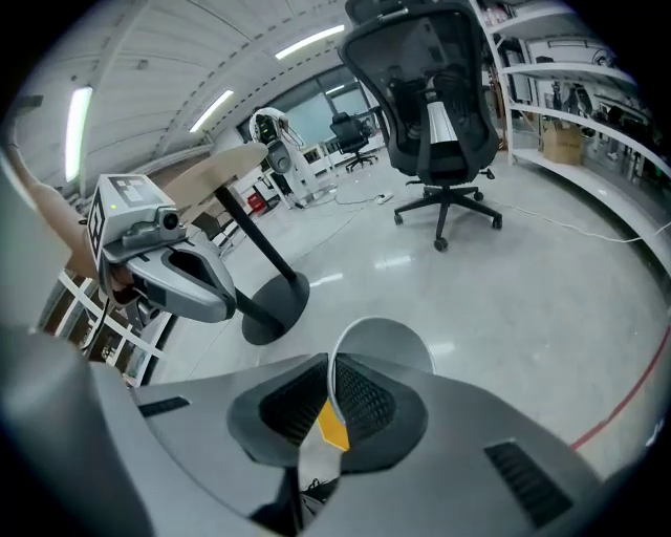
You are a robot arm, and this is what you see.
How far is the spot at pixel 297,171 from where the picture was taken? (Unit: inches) 77.1
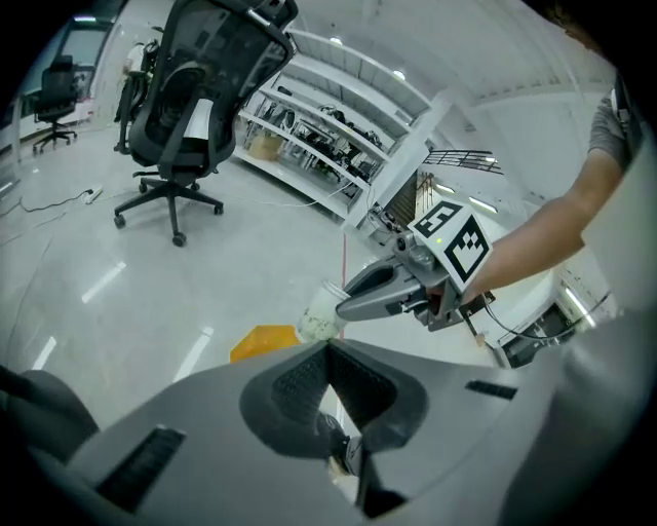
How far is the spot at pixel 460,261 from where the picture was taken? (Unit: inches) 5.2
